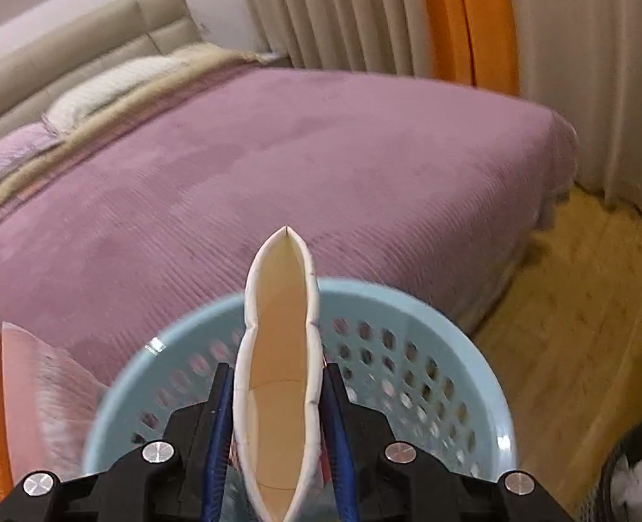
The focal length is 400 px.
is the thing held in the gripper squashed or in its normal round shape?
squashed flat
Would you say the pale blue basket located at column 475, row 380 lies more than 140 mm from where the camera is? (Y/N)
Y
From this vantage point, how far off is the point at column 228, row 131? [millimetres] Roughly is fine. Tell me briefly.
1105 mm.
quick q: the purple bed located at column 249, row 186 farther from cam than the flattened white cup located at column 281, row 380? (Y/N)
Y
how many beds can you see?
just one
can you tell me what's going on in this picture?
a gripper is holding a squeezed paper cup over a light blue plastic basket, with a bed with a pinkish-purple cover and a wooden floor behind it.
Depth-wise, which is further back, the point at column 149, row 135 or the point at column 390, row 148? Answer in a sentence.
I think the point at column 149, row 135.
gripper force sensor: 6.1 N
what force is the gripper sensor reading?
the gripper force sensor reads 6.1 N.
